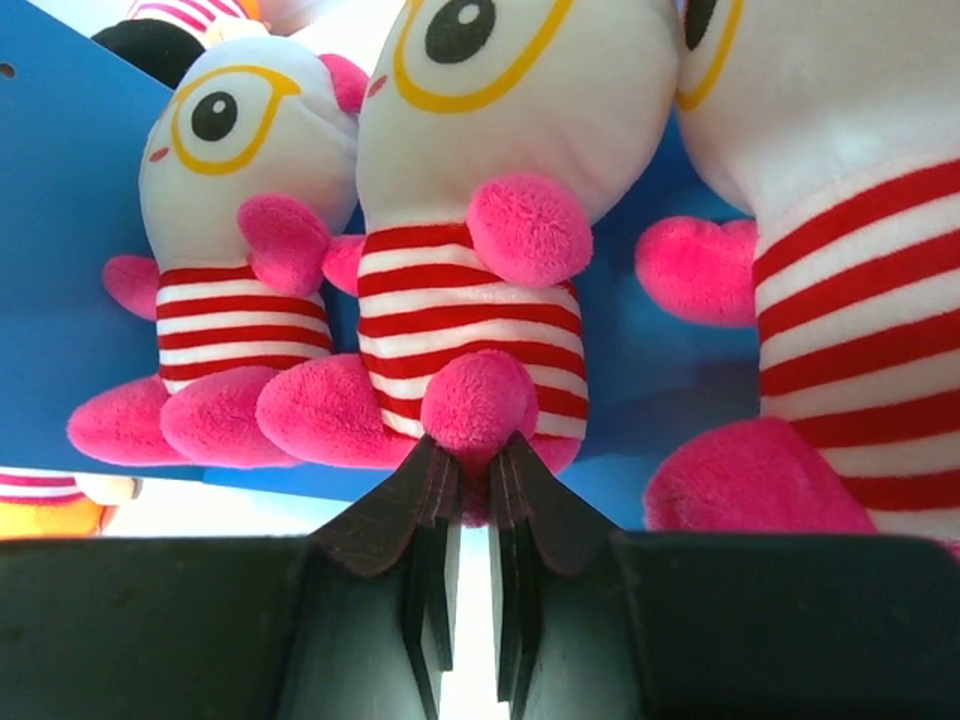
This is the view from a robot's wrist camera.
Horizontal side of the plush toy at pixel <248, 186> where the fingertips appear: right
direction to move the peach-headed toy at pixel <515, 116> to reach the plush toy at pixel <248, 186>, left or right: left
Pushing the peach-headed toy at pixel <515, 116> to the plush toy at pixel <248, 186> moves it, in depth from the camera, farther
